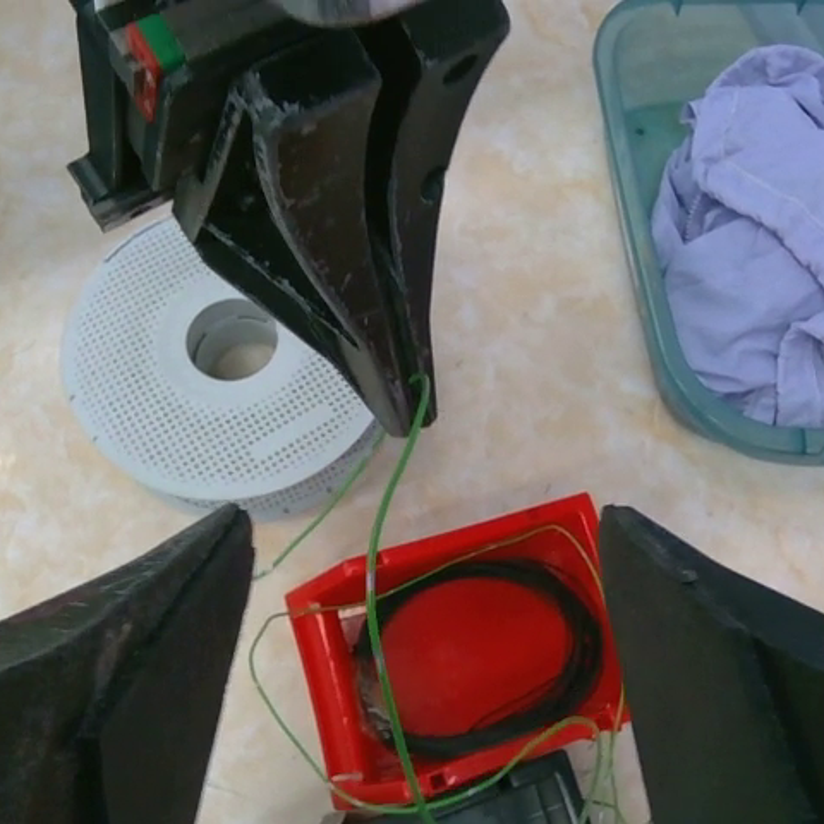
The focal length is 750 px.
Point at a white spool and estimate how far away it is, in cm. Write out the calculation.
Position in the image: (222, 412)
Opposite edges: (84, 288), (319, 502)
Size in the image = √((319 − 84)² + (502 − 288)²) = 318 px
Actual size ≈ 19.5 cm
Depth = focal length × actual size / size in the image = 750 × 19.5 / 318 = 46.0 cm
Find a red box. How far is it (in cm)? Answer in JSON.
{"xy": [450, 685], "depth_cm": 44.5}
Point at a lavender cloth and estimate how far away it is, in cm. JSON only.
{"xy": [793, 222], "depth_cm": 47.7}
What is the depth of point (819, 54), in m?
0.584
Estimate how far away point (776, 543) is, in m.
0.496
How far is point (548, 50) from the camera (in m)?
0.629
